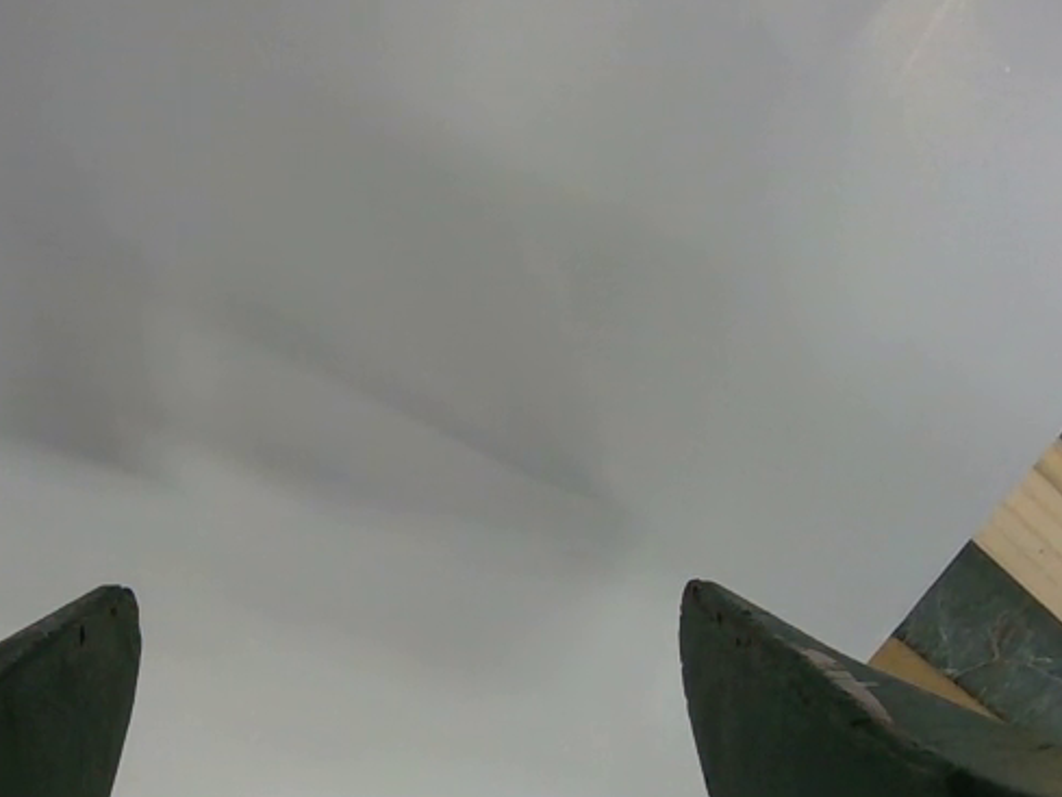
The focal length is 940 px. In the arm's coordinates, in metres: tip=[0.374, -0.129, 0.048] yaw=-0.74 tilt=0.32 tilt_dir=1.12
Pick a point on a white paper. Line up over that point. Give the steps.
White paper: pixel (385, 302)
Spot straight below the gripper: (422, 480)
Offset right in the image ≈ -0.006 m
Offset up in the image ≈ 0.036 m
Image right, in the arm's axes = (cos(yaw), sin(yaw)) = (cos(-0.74), sin(-0.74)) = (0.738, -0.674)
Image up, in the arm's axes = (-sin(yaw), cos(yaw)) = (0.674, 0.738)
Move = offset right · image right + offset up · image up = -0.006 · (0.738, -0.674) + 0.036 · (0.674, 0.738) = (0.020, 0.031) m
Target = tip + move = (0.374, -0.129) + (0.020, 0.031) = (0.394, -0.098) m
Length of the move = √(0.020² + 0.031²) = 0.037 m
Lined up before moving (within 0.02 m)? 0.037 ≥ 0.02, so no
